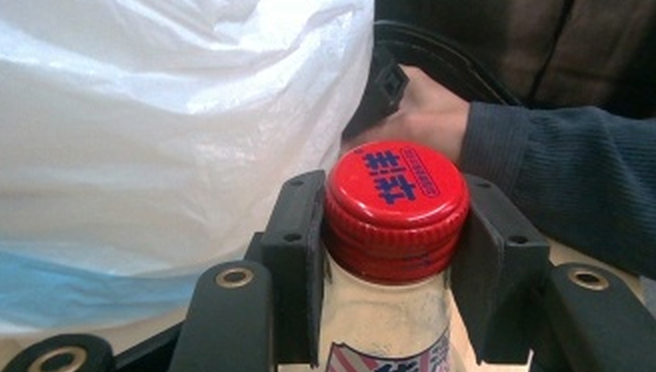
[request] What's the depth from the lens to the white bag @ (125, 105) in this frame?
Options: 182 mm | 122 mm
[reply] 122 mm
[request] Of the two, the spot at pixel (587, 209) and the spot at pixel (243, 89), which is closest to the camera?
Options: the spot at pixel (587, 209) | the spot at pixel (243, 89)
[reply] the spot at pixel (243, 89)
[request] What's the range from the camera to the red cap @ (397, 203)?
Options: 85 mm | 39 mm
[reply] 85 mm
